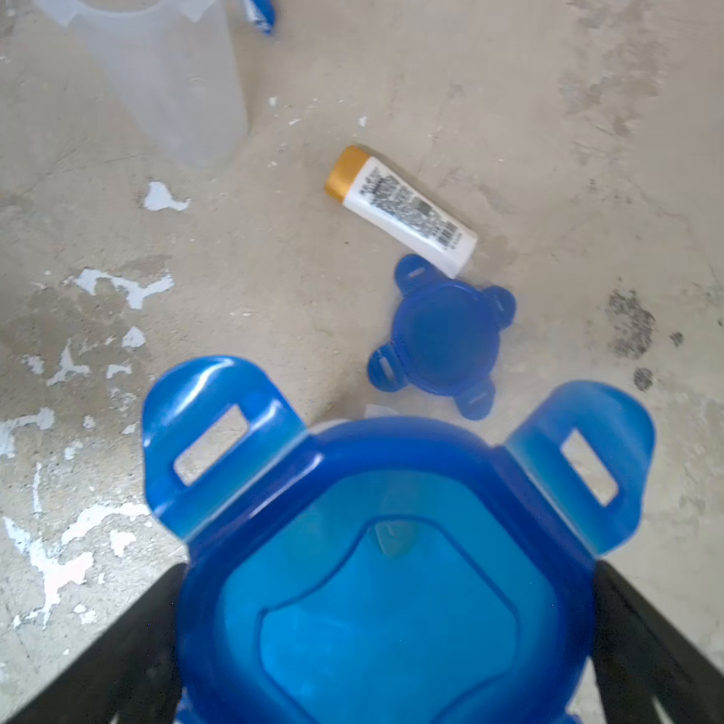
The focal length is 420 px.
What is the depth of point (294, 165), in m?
0.330
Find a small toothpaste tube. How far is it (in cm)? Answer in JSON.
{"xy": [364, 185], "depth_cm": 31.1}
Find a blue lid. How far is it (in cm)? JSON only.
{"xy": [439, 352], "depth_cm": 32.7}
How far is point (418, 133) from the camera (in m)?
0.349
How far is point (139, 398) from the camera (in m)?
0.294
